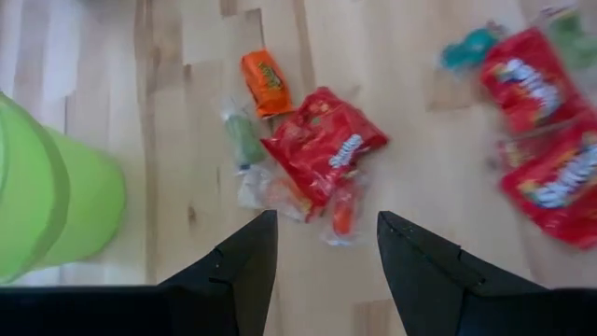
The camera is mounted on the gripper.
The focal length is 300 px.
Determine the axial distance between the fingertips and the red candy packet seen at column 326, row 135. Reply in plain English.

Along the tool axis, the red candy packet seen at column 326, row 135 sits beyond the tool tip by 13.9cm.

How far is the small orange packet seen at column 264, row 77 laterally from where the fingertips are? Reply in plain English.

The sideways correction needed to align the end effector with the small orange packet seen at column 264, row 77 is 4.3cm left.

How much reach is still needed along the approach axis to get level with the small orange packet seen at column 264, row 77? Reply in plain English.

The small orange packet seen at column 264, row 77 lies ahead of the gripper tips, along the gripper axis, by 18.1cm.

